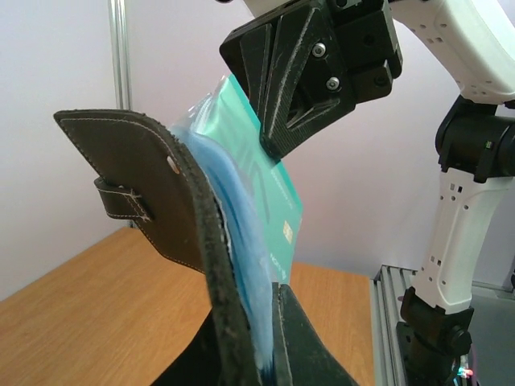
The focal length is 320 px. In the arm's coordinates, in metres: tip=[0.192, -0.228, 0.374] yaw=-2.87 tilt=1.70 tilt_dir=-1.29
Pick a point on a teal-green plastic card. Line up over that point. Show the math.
Teal-green plastic card: at (231, 124)
Where the gripper would land: below the picture
Error right in the picture ≈ -0.012 m
Error up in the picture ≈ 0.046 m
Picture right, in the arm's axes = (cos(yaw), sin(yaw)) = (cos(-2.87), sin(-2.87)) = (-0.963, -0.268)
Picture up, in the arm's axes = (-sin(yaw), cos(yaw)) = (0.268, -0.963)
Move = error right × picture right + error up × picture up = -0.012 × (-0.963, -0.268) + 0.046 × (0.268, -0.963) = (0.024, -0.041) m
Target = tip + move = (0.192, -0.228) + (0.024, -0.041) = (0.216, -0.269) m
Length of the move = √(0.024² + (-0.041)²) = 0.048 m
Already lined up (within 0.02 m)? 0.048 ≥ 0.02, so no
